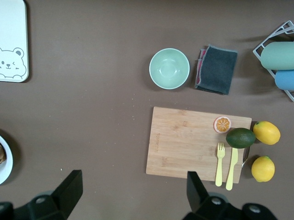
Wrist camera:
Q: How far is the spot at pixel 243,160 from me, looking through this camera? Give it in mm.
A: ~619 mm
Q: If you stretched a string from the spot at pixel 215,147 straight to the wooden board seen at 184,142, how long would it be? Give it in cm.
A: ~11 cm
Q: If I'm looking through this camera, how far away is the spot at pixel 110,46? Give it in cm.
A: ~57 cm
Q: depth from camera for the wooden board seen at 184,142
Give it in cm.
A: ~60 cm
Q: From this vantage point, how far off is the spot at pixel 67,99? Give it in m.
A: ~0.60 m
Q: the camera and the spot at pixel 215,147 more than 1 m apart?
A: No
